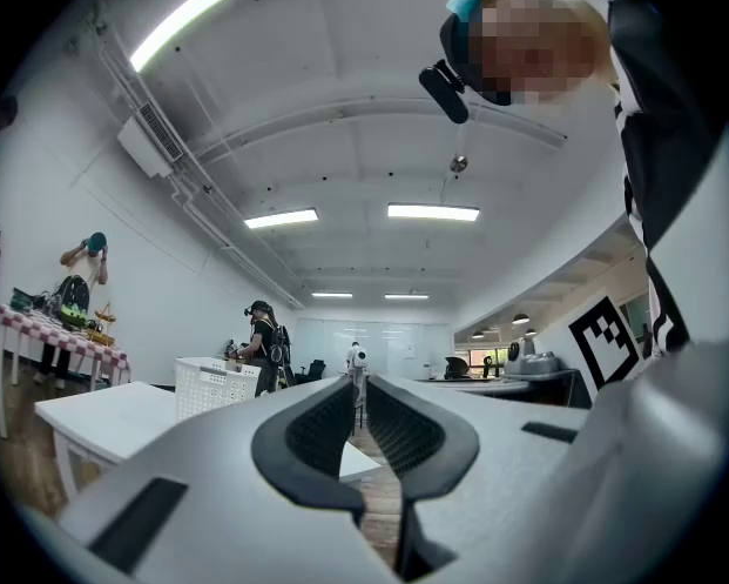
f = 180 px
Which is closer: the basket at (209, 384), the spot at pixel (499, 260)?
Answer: Should be the basket at (209, 384).
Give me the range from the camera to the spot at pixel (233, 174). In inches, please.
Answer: Its depth is about 88.6 in.
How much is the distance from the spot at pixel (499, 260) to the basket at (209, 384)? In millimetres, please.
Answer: Just about 4654 mm.
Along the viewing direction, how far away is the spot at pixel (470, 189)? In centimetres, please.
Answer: About 248.5 cm from the camera.
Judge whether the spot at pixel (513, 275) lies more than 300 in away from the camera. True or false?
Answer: False
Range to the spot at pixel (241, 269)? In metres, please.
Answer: About 3.705 m from the camera.
